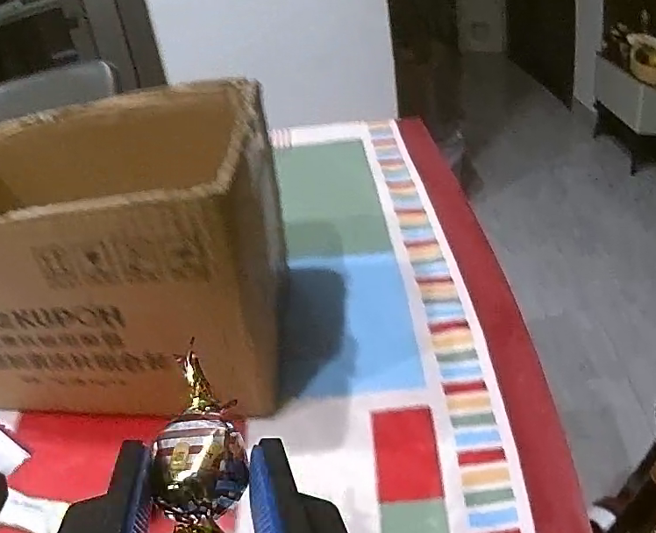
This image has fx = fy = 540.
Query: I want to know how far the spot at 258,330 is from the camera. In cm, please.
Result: 26.2 centimeters
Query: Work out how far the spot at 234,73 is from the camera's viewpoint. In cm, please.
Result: 132.8 centimeters
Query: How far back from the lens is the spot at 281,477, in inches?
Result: 3.9 inches
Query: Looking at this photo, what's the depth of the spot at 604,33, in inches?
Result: 78.3 inches
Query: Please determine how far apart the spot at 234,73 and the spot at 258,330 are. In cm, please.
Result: 120.8 centimeters
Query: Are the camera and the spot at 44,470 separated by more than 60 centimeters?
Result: Nope
